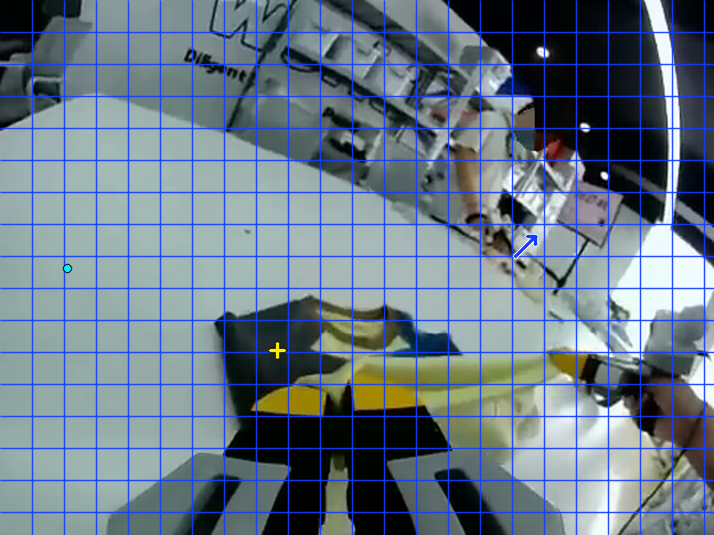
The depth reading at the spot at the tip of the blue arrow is 173.4 inches.
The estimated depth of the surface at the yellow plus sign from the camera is 10.8 inches.
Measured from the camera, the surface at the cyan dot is 7.6 inches away.
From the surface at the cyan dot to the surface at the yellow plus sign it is 8.3 inches.
